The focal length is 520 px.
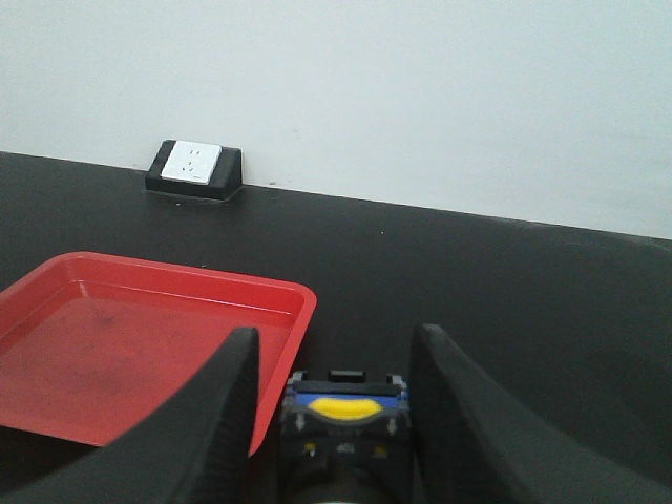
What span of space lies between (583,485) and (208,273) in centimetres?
59.3

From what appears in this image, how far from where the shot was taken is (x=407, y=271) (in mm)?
724

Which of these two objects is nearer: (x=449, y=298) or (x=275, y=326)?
(x=275, y=326)

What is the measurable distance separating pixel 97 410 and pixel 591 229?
798mm

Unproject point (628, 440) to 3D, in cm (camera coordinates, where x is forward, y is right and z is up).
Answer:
(47.7, 26.7, -18.7)

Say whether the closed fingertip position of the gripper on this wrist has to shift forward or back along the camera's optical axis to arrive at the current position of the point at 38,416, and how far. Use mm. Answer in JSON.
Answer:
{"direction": "forward", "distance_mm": 335}

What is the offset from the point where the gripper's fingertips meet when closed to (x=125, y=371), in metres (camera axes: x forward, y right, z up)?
(0.391, -0.206, -0.103)

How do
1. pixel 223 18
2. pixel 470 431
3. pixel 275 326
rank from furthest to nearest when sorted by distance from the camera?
pixel 223 18 → pixel 275 326 → pixel 470 431

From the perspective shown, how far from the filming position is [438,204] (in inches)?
36.63

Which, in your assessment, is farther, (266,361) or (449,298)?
(449,298)

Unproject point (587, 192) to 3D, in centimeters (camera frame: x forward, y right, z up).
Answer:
(87.6, 42.1, 7.2)

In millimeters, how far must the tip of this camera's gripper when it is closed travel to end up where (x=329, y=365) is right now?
431

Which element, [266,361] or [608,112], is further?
[608,112]

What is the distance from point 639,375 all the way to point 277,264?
1.477ft

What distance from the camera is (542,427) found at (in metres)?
0.079

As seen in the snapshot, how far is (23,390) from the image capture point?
1.578 ft

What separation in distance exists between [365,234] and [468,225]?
0.185 meters

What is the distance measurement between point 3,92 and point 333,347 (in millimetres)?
864

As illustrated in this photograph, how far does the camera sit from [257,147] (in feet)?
3.113

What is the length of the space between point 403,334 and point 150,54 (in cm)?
66.8

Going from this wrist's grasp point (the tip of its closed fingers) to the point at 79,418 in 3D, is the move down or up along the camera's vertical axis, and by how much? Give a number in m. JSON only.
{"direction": "down", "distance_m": 0.130}

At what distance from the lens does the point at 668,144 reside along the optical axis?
2.687 ft

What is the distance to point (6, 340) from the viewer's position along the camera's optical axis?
0.541 m

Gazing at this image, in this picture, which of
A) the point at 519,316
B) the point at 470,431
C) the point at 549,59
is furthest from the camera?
the point at 549,59

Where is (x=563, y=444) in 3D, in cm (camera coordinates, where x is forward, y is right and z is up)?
(7.4, 3.2, -2.9)

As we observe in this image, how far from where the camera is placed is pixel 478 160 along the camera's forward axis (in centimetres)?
88.4

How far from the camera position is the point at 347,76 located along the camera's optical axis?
863 millimetres
